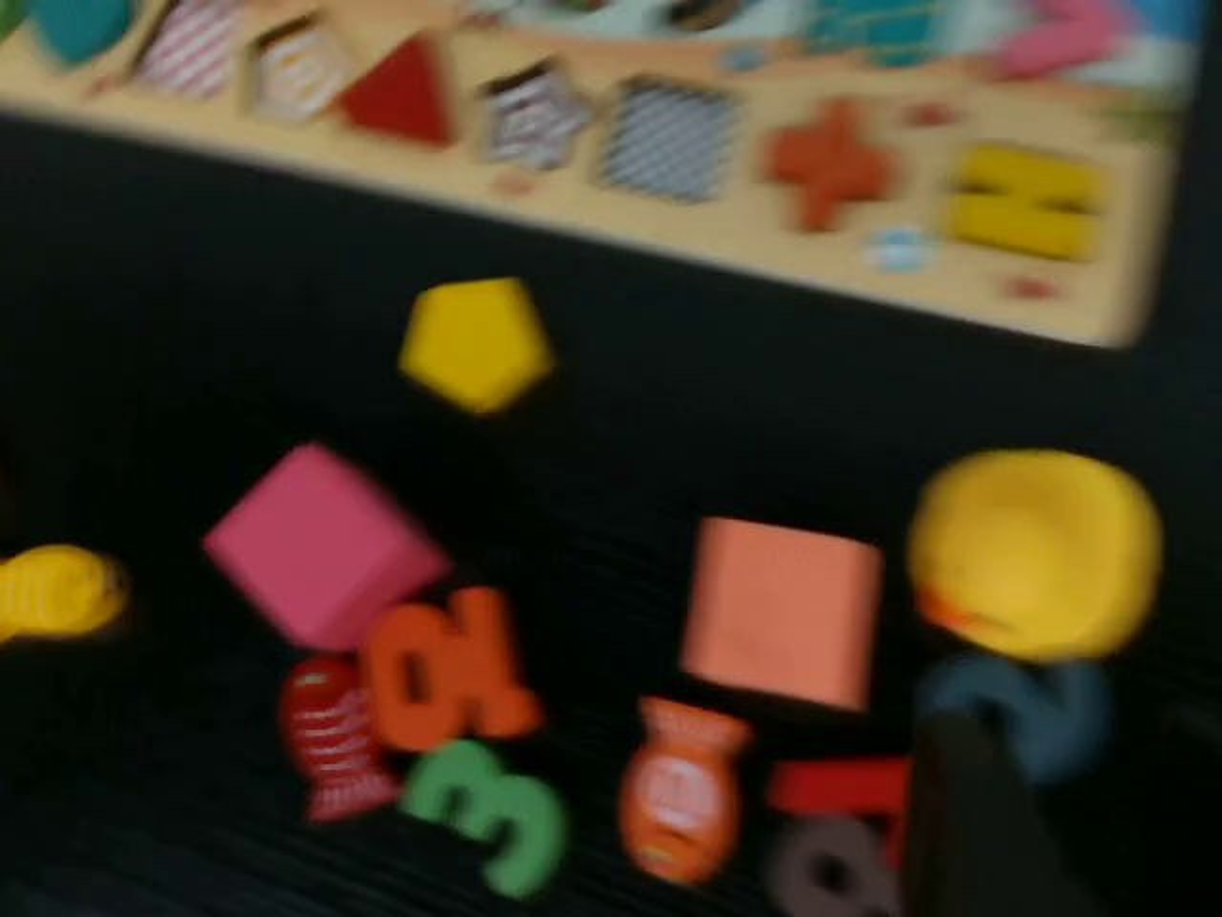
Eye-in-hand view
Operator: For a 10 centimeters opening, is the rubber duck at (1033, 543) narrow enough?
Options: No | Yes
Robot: Yes
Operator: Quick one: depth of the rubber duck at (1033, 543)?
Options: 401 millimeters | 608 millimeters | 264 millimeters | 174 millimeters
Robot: 264 millimeters
